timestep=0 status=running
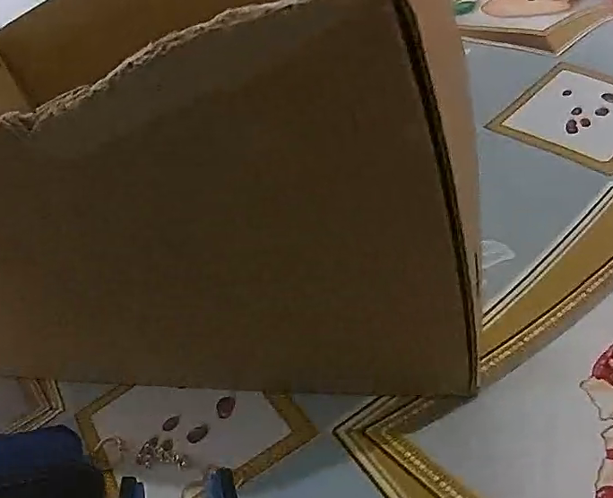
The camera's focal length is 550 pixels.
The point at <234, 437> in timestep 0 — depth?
The point at <234, 437> in timestep 0 lies at roughly 161 mm from the camera.
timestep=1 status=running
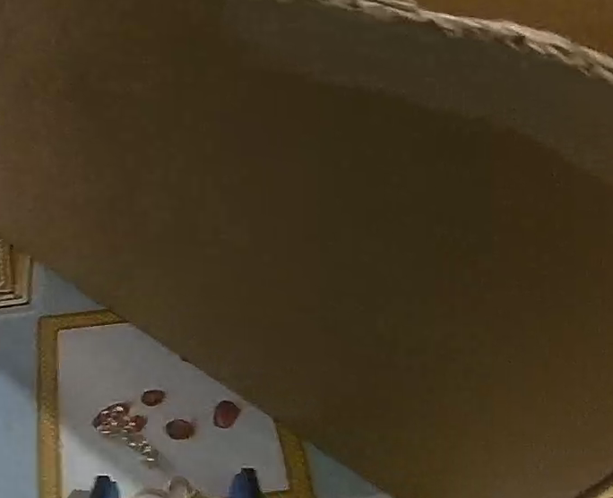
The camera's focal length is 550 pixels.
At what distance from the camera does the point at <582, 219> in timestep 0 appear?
Relative to the camera, the point at <582, 219> in timestep 0 sits at a depth of 178 mm.
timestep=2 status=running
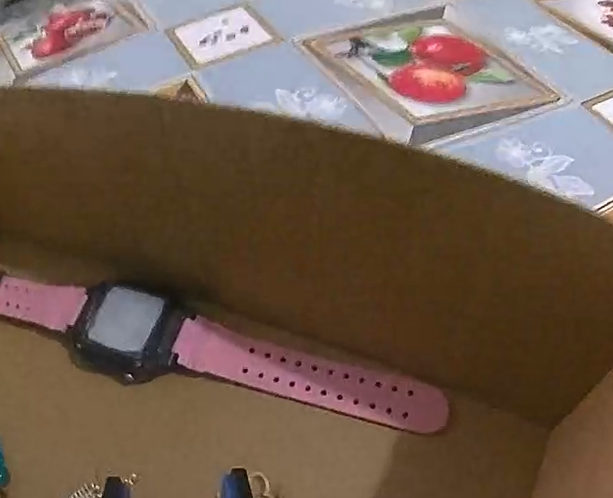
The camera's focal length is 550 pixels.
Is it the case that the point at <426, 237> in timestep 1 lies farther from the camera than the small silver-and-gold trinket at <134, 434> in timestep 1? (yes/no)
No.
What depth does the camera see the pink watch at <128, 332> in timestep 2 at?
The distance from the camera to the pink watch at <128, 332> in timestep 2 is 218 mm.
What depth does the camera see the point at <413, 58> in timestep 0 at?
As far as I can tell, the point at <413, 58> in timestep 0 is 84 mm from the camera.
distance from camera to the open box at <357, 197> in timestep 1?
Measured from the camera, the open box at <357, 197> in timestep 1 is 79 mm away.
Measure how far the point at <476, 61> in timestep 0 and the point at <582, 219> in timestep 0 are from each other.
Going straight from the point at <476, 61> in timestep 0 to the point at <582, 219> in timestep 0 covers 140 mm.
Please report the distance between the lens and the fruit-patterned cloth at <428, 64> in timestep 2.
Relative to the camera, the fruit-patterned cloth at <428, 64> in timestep 2 sits at a depth of 350 mm.
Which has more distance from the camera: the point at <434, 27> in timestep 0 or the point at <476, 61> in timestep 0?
Between the point at <476, 61> in timestep 0 and the point at <434, 27> in timestep 0, the one lying at greater depth is the point at <476, 61> in timestep 0.
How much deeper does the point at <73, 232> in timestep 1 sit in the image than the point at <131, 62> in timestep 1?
The point at <73, 232> in timestep 1 is farther from the camera than the point at <131, 62> in timestep 1 by 50 mm.
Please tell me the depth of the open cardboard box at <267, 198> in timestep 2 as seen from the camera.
Relative to the camera, the open cardboard box at <267, 198> in timestep 2 sits at a depth of 169 mm.
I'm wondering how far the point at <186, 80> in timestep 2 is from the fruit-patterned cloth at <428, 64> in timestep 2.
The straight-line distance between the fruit-patterned cloth at <428, 64> in timestep 2 and the point at <186, 80> in timestep 2 is 160 mm.
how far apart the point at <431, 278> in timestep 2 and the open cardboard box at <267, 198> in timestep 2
In the real scene, the point at <431, 278> in timestep 2 and the open cardboard box at <267, 198> in timestep 2 are separated by 55 mm, point to point.
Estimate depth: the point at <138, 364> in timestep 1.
The z-distance from the camera to the point at <138, 364> in timestep 1 is 144 mm.
